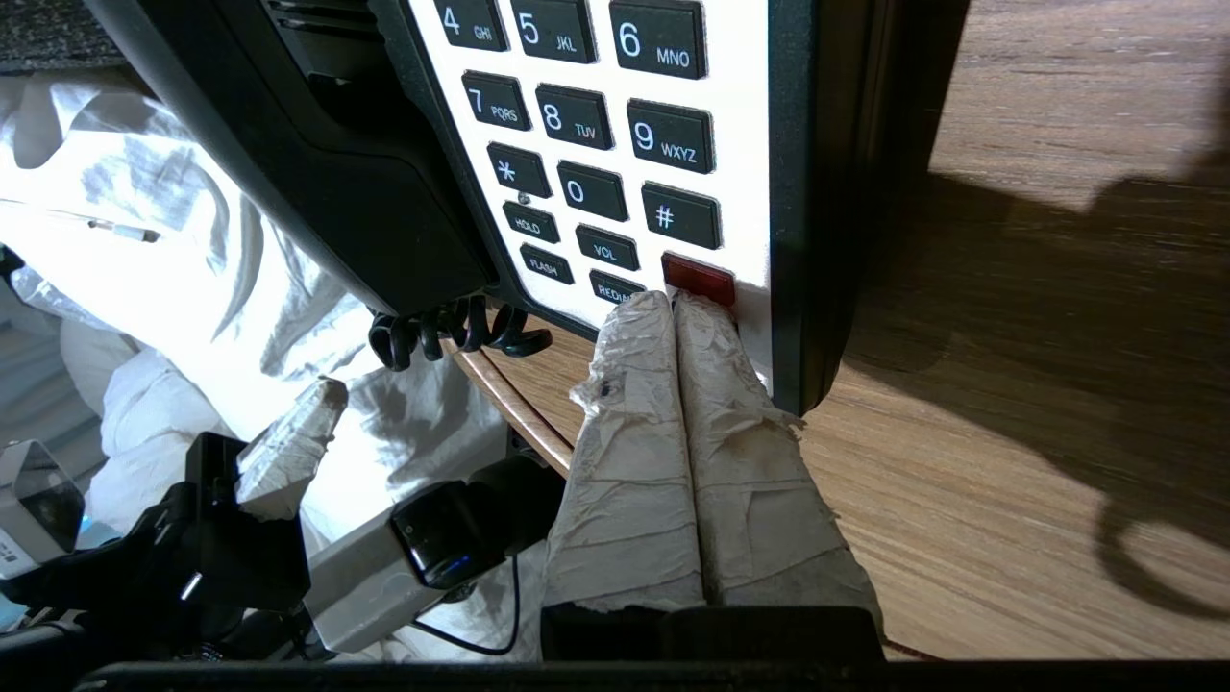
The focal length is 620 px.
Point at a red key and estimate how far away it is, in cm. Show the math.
Location: (699, 279)
Endpoints: (662, 264), (735, 293)
Size in pixels = √((735 − 662)² + (293 − 264)²) = 79 px
Real size ≈ 1.6 cm
Depth = focal length × real size ÷ size in pixels = 620 × 1.6 ÷ 79 = 12.6 cm
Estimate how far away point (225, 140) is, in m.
0.124
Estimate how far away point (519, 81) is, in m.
0.114
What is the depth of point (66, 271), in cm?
57.1
